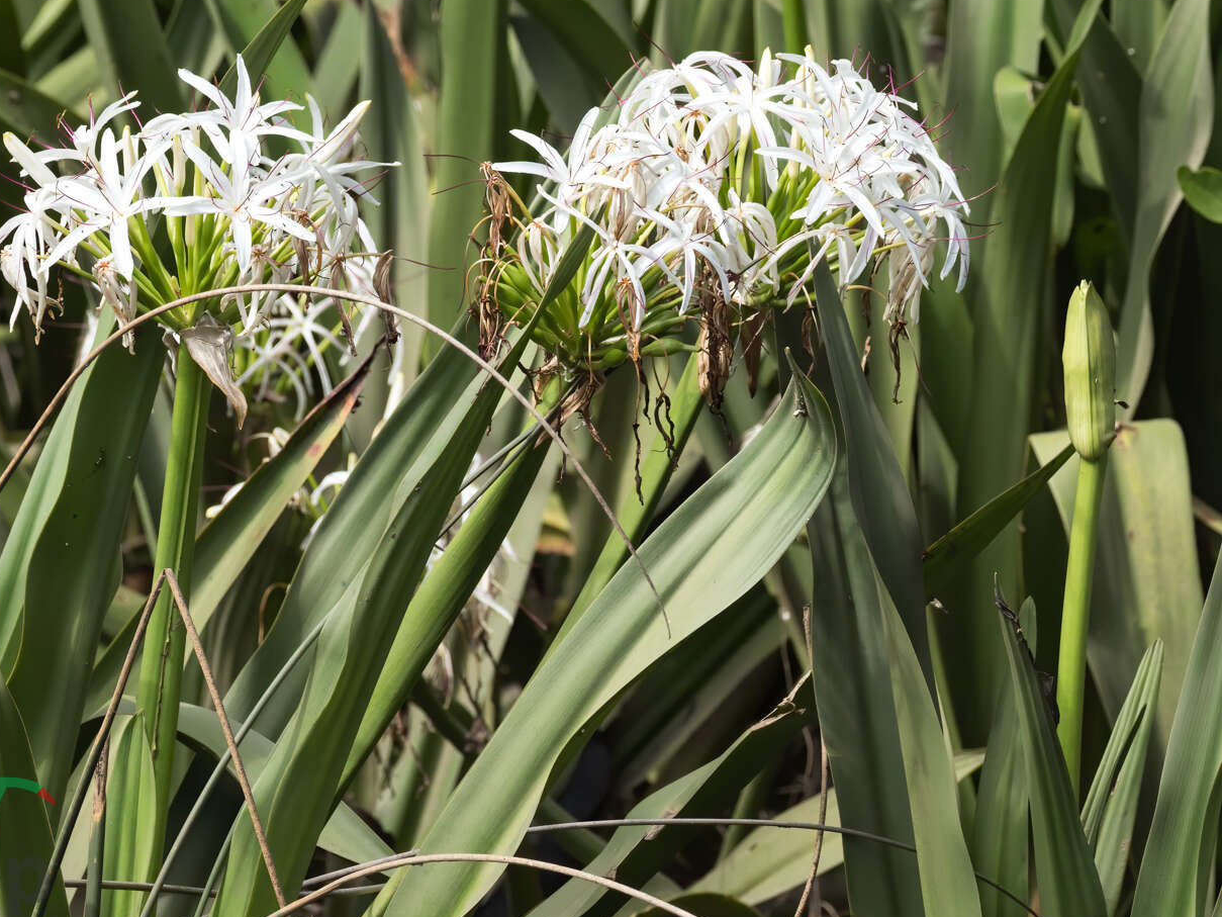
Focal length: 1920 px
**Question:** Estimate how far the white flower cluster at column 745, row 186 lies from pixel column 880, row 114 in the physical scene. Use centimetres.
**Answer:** Approximately 8.5 centimetres.

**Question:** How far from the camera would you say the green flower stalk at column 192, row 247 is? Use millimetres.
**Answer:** Roughly 1054 millimetres from the viewpoint.

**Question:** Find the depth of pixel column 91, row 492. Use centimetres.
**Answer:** Approximately 112.4 centimetres.

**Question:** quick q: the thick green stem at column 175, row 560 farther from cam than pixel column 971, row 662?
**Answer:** no

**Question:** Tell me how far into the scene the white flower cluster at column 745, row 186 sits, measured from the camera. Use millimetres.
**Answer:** 1094 millimetres from the camera.

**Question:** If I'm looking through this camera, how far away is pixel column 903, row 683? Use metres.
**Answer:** Looks like 1.027 metres.

